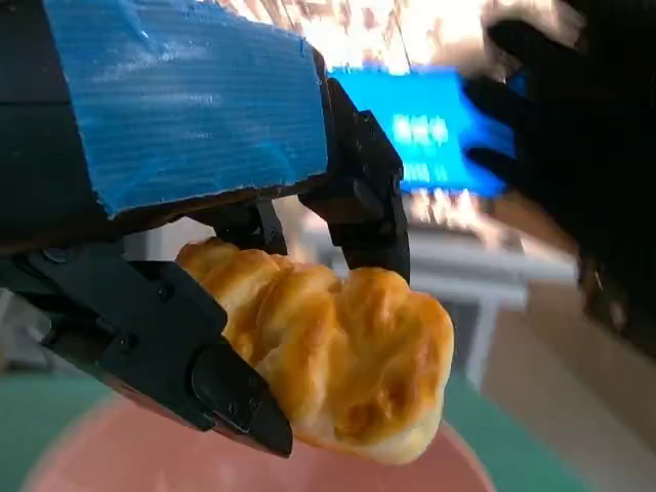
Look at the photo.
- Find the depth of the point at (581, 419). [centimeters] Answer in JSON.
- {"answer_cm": 158.7}
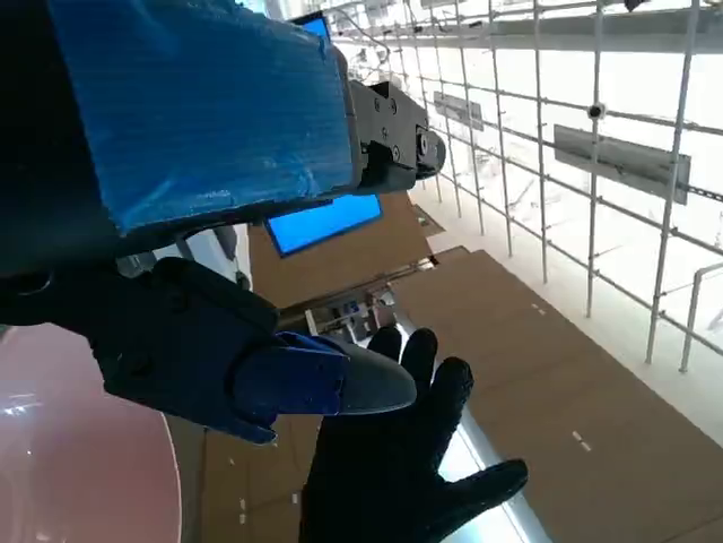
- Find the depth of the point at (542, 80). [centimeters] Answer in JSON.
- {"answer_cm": 320.7}
